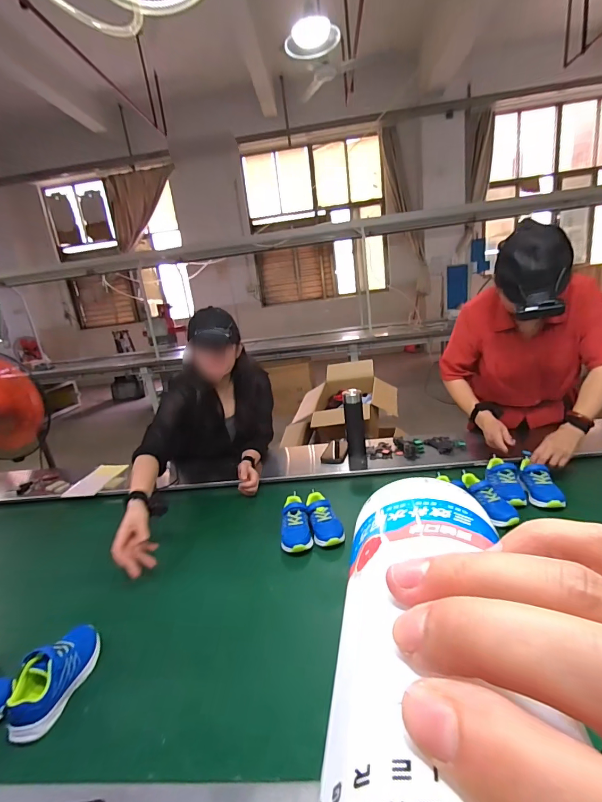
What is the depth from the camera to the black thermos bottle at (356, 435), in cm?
127.4
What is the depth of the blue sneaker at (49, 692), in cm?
60.9
